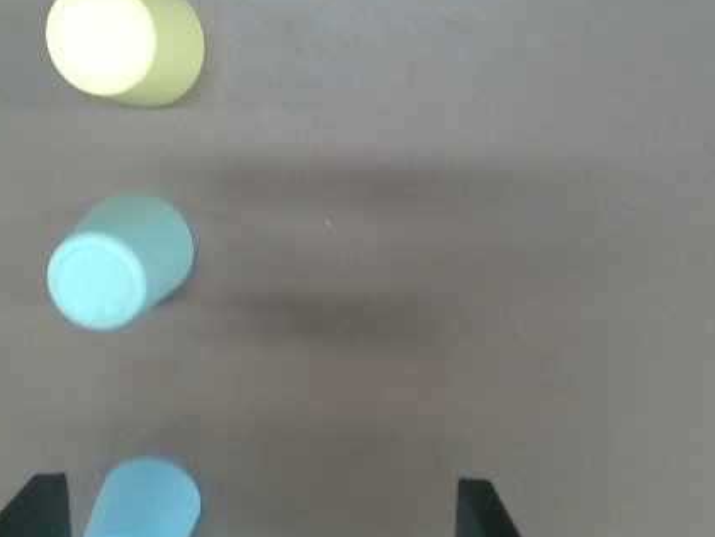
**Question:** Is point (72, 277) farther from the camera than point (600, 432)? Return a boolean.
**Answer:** False

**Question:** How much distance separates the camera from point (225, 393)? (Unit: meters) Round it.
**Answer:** Approx. 0.47 metres

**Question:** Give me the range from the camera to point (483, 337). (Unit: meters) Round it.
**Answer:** Approx. 0.46 metres

